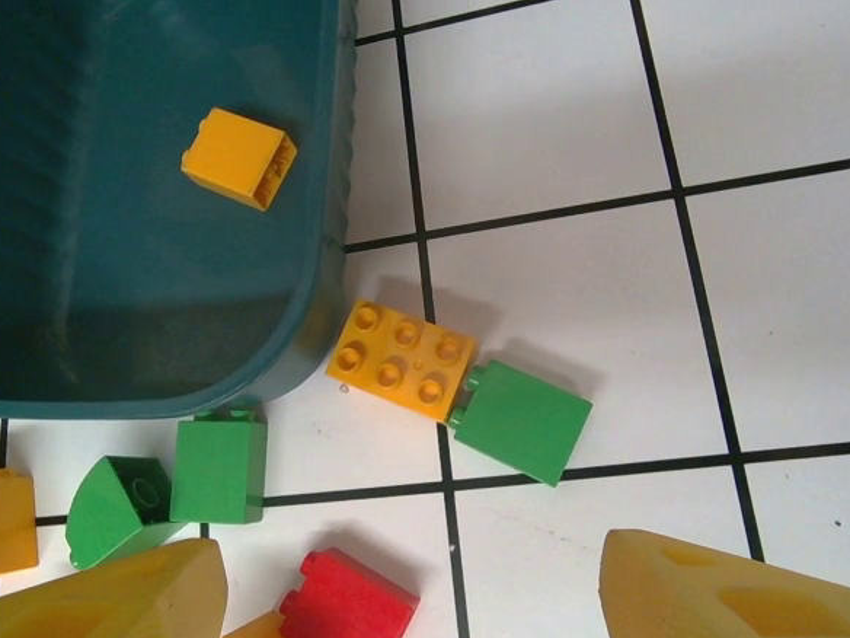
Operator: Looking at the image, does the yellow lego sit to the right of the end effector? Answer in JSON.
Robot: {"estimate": false}
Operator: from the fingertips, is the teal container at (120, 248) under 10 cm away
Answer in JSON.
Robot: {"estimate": false}
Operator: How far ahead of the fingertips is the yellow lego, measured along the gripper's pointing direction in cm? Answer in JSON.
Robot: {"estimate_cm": 18}
